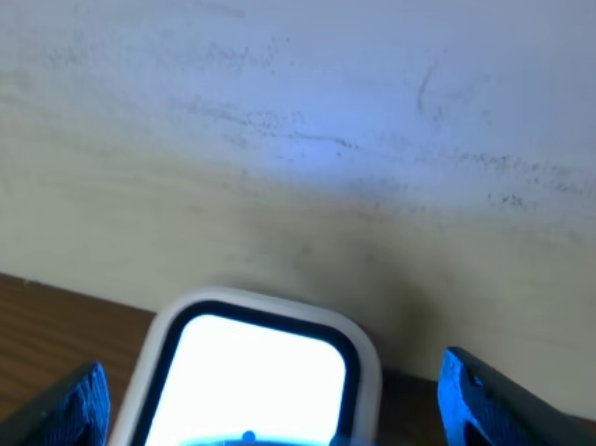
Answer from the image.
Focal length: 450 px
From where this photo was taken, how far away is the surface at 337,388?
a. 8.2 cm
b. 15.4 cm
b
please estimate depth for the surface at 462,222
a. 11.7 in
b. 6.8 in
b
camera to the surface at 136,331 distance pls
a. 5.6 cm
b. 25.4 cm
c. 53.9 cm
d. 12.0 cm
b
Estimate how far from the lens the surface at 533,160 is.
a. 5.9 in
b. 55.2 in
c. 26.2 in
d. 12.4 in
a
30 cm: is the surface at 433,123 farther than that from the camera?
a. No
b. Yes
a
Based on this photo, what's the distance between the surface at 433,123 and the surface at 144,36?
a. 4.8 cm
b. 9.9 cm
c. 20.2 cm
b
